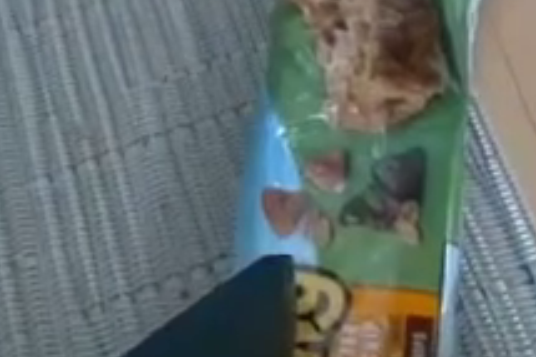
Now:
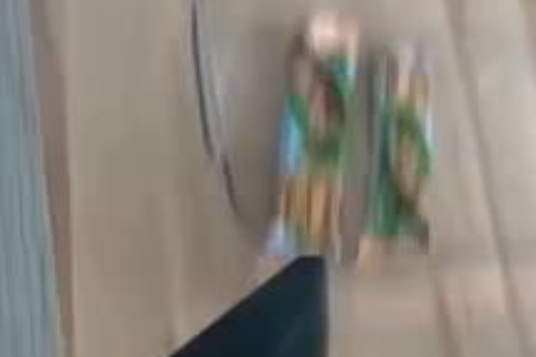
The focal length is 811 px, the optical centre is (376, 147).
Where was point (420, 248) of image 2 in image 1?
out of view
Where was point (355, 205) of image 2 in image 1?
out of view
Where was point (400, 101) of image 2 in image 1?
out of view
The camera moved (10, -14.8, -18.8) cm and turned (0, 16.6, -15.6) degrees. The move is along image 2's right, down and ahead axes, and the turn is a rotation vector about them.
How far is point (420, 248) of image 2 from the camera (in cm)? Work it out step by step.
Match in image 1: out of view, so can't triangulate
Estimated depth ≈ 42.2 cm
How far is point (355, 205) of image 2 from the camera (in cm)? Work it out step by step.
Match in image 1: out of view, so can't triangulate
Estimated depth ≈ 41.7 cm
